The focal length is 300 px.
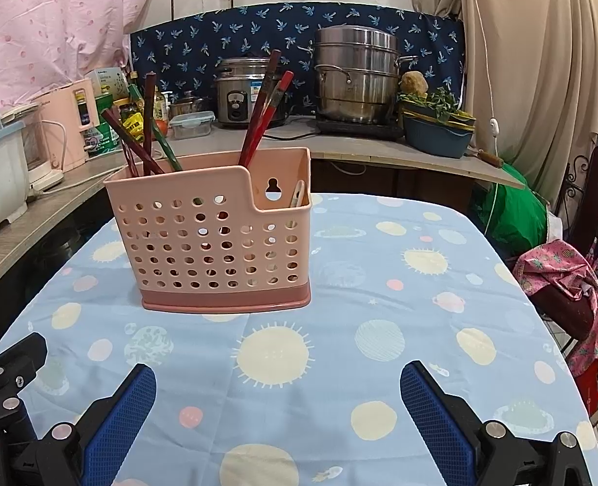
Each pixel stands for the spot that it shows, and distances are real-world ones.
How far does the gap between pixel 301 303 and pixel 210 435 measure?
157 mm

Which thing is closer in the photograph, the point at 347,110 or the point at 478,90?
the point at 347,110

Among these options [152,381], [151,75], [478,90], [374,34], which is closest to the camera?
[152,381]

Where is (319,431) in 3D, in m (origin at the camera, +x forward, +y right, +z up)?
(0.185, 0.017, -0.133)

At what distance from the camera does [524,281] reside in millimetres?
804

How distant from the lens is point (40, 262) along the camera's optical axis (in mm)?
511

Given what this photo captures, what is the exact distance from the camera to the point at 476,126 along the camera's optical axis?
101.9 centimetres

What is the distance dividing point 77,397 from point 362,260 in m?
0.348

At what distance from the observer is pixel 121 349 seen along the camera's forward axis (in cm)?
24.2

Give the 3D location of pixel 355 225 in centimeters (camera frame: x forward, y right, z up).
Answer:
(44.9, 8.4, 2.6)

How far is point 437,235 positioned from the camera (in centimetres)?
43.9

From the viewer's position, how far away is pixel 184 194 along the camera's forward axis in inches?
9.07

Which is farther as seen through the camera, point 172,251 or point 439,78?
point 439,78

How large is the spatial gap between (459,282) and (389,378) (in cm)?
17.8

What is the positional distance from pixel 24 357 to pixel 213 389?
6.12 inches

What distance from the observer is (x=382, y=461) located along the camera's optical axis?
0.533 ft

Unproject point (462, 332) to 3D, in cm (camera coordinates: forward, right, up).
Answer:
(26.4, 16.7, -8.4)

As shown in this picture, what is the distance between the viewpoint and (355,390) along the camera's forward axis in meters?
0.215

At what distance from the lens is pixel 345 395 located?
0.694 feet

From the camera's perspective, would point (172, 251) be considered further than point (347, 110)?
No

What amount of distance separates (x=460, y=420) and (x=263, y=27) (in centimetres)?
133.7

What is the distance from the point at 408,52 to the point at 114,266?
1.279 meters

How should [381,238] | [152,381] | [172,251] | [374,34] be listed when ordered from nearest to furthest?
[152,381]
[172,251]
[381,238]
[374,34]
